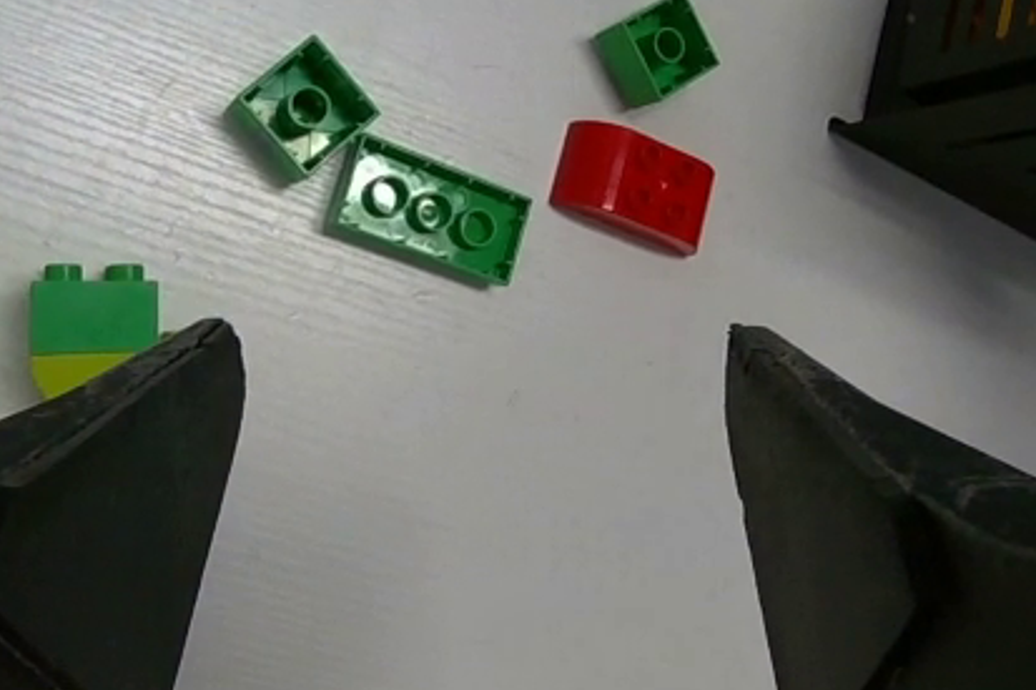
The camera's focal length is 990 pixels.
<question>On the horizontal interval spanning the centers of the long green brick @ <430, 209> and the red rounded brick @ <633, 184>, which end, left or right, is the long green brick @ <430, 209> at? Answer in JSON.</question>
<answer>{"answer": "left"}</answer>
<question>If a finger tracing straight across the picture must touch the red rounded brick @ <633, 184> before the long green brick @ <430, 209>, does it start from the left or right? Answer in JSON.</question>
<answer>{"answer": "right"}</answer>
